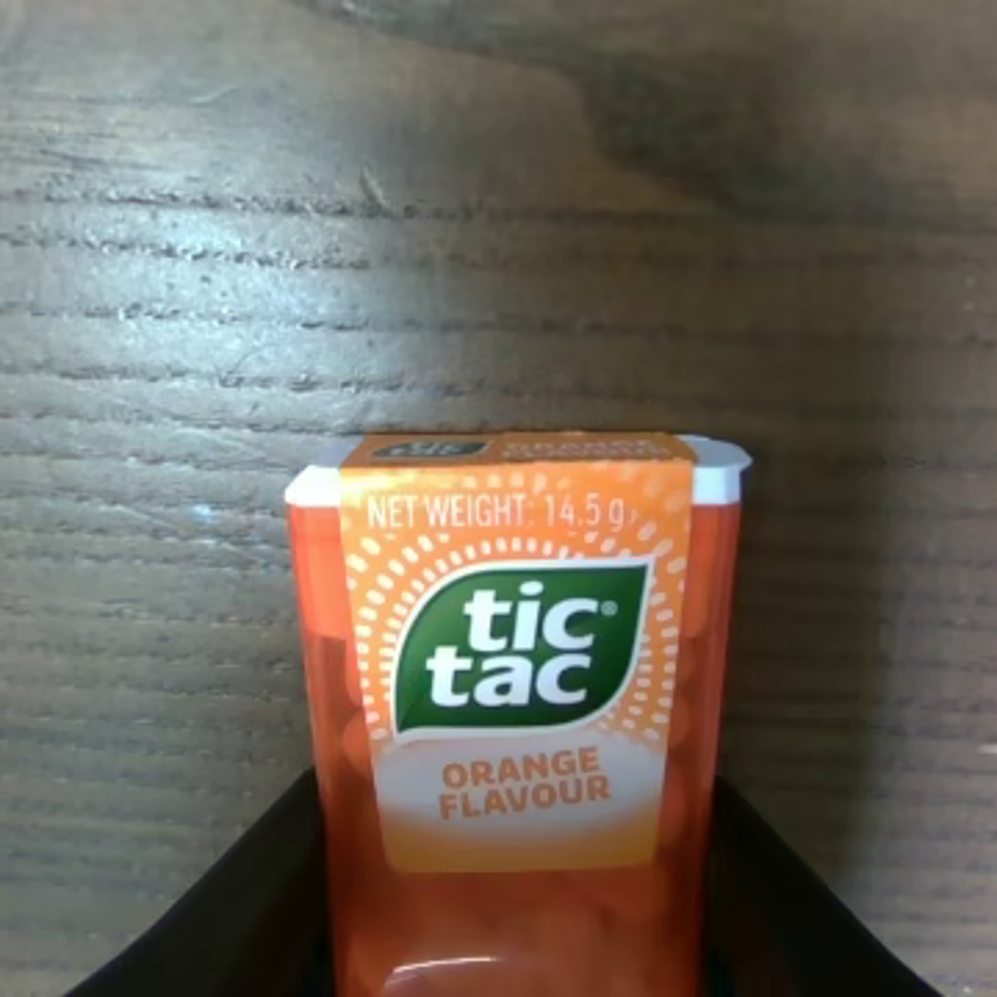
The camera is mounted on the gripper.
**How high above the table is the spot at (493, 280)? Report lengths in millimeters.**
0 mm

